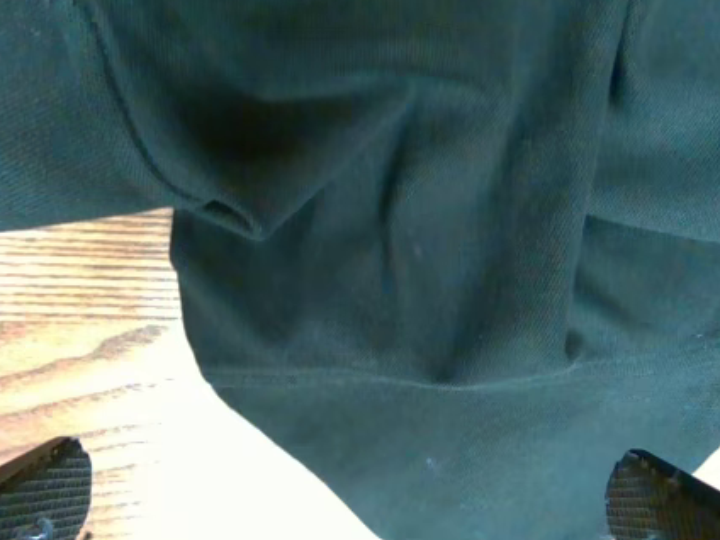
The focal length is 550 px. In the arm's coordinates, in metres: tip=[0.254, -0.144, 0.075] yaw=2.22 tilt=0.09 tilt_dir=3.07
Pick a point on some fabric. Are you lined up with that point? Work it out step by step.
Fabric: at (518, 177)
Where the gripper would land: (337, 310)
Error right in the image ≈ 0.047 m
Error up in the image ≈ 0.037 m
Image right, in the arm's axes = (cos(yaw), sin(yaw)) = (cos(2.22), sin(2.22)) = (-0.605, 0.797)
Image up, in the arm's axes = (-sin(yaw), cos(yaw)) = (-0.797, -0.605)
Move = error right · image right + error up · image up = 0.047 · (-0.605, 0.797) + 0.037 · (-0.797, -0.605) = (-0.058, 0.015) m
Target = tip + move = (0.254, -0.144) + (-0.058, 0.015) = (0.196, -0.129) m
Distance to move = √((-0.058)² + 0.015²) = 0.060 m
Lined up (within 0.02 m)? 0.060 ≥ 0.02, so no
